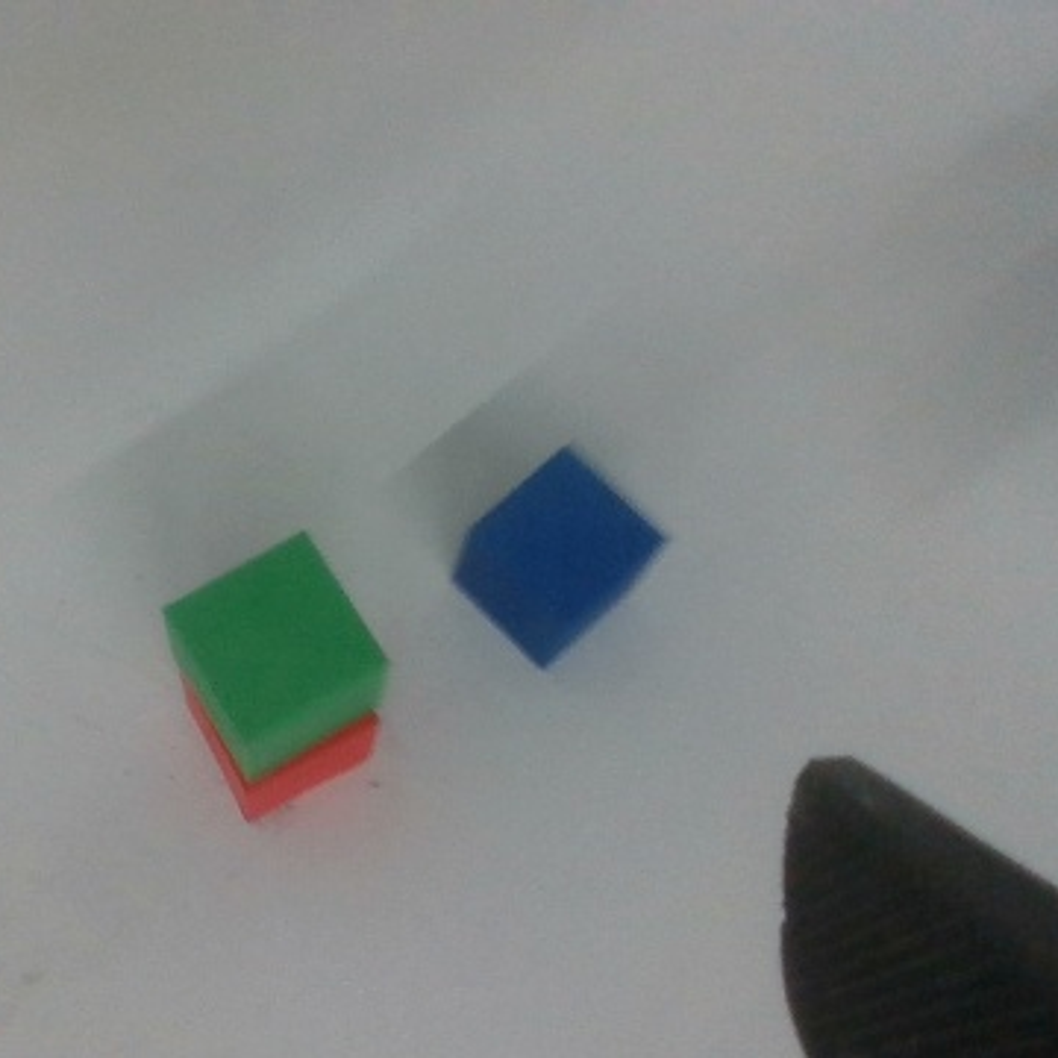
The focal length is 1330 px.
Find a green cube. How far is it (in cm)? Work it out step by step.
Pixel: (280, 656)
Edges: (228, 573), (327, 736)
Apparent span = √((327 - 228)² + (736 - 573)²) = 191 px
Real span ≈ 5.9 cm
Depth = focal length · real span / apparent span = 1330 · 5.9 / 191 = 41.1 cm
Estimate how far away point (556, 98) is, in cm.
59.5
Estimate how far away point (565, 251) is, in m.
0.565
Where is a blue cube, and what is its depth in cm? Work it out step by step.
Pixel: (559, 545)
Edges: (491, 617), (616, 493)
Apparent span = √((616 - 491)² + (617 - 493)²) = 176 px
Real span ≈ 6.5 cm
Depth = focal length · real span / apparent span = 1330 · 6.5 / 176 = 49.1 cm
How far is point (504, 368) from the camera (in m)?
0.543
